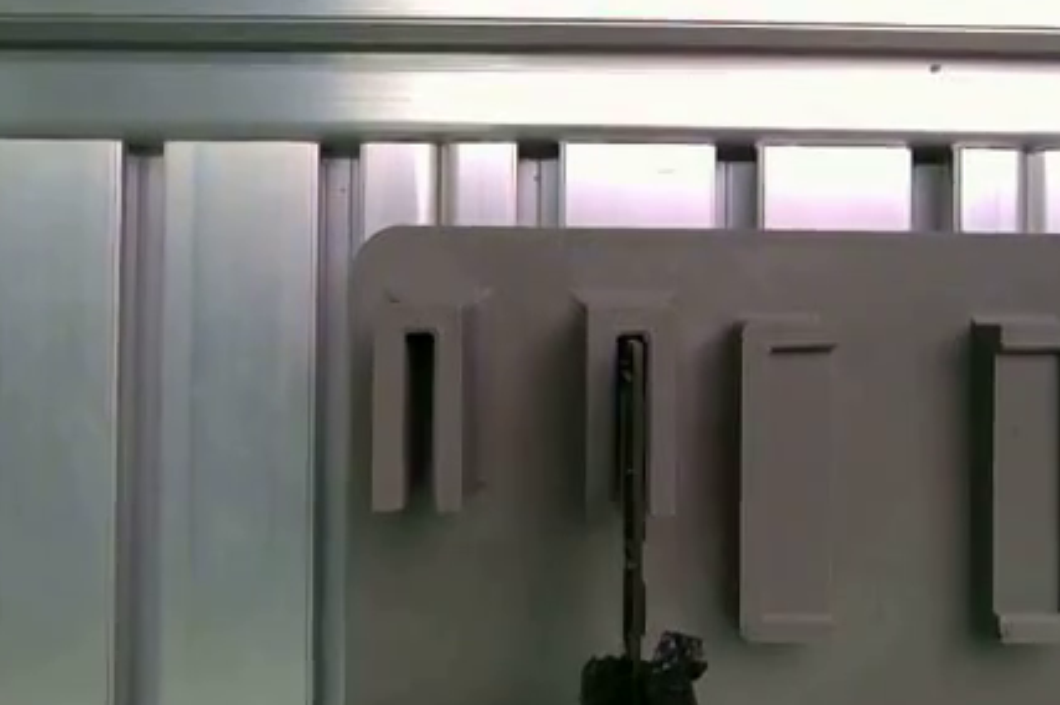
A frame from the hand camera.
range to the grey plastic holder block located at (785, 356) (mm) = 181
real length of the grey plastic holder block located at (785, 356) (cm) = 5.8
